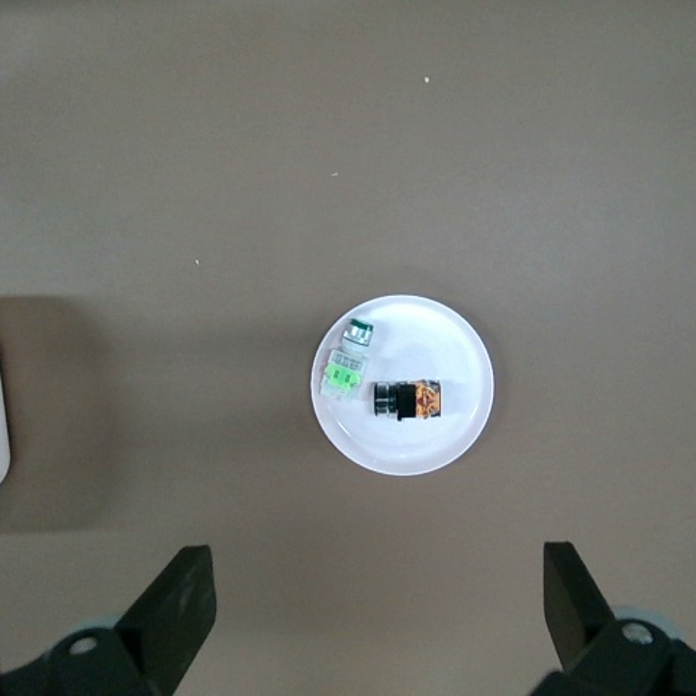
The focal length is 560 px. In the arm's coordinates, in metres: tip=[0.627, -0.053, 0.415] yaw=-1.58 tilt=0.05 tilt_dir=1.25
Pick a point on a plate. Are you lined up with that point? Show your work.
Plate: pixel (422, 341)
Going straight down, the gripper lands at: (421, 367)
Error right in the image ≈ 0.002 m
Error up in the image ≈ 0.027 m
Image right, in the arm's axes = (cos(yaw), sin(yaw)) = (cos(-1.58), sin(-1.58)) = (-0.009, -1.000)
Image up, in the arm's axes = (-sin(yaw), cos(yaw)) = (1.000, -0.009)
Move = error right × image right + error up × image up = 0.002 × (-0.009, -1.000) + 0.027 × (1.000, -0.009) = (0.027, -0.002) m
Goal = tip + move = (0.627, -0.053) + (0.027, -0.002) = (0.654, -0.055) m
Length of the move = √(0.027² + (-0.002)²) = 0.027 m
Lined up (within 0.02 m)? 0.027 ≥ 0.02, so no
